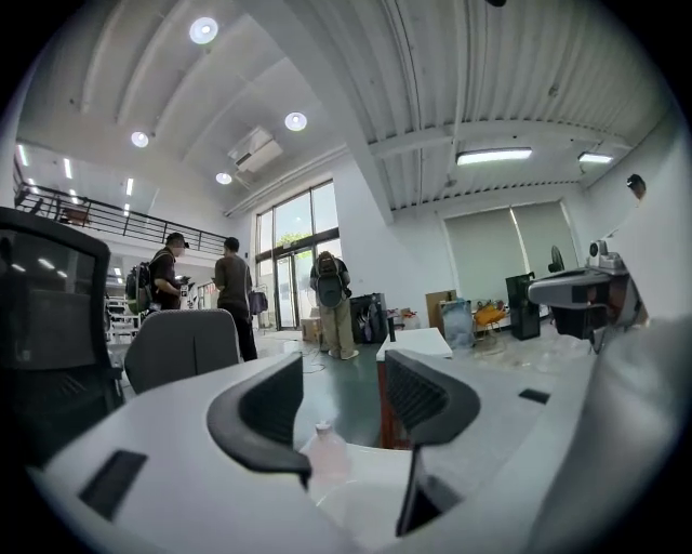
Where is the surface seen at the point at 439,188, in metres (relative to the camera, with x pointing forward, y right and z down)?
(2.707, 1.844, -1.659)

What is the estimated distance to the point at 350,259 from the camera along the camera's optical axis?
12.535 feet

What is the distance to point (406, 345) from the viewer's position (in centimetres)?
96.0

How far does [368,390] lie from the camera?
1.259 m

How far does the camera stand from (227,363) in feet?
1.609

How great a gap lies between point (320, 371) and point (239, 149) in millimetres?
5524

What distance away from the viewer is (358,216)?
3.862 m

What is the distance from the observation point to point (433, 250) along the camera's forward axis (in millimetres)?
3179

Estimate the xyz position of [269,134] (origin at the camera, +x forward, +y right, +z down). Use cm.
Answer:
(332.3, -200.8, -371.5)

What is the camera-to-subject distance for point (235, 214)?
5.625 meters

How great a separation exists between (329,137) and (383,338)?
541.9 centimetres

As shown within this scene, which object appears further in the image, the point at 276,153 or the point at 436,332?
the point at 276,153

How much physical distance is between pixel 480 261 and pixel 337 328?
10.719ft

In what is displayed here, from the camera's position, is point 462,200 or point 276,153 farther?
point 276,153

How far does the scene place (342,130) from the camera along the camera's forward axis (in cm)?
125.0

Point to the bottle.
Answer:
[324,453]

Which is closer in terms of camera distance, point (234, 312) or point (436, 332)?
point (436, 332)

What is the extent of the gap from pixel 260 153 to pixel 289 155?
0.986 m
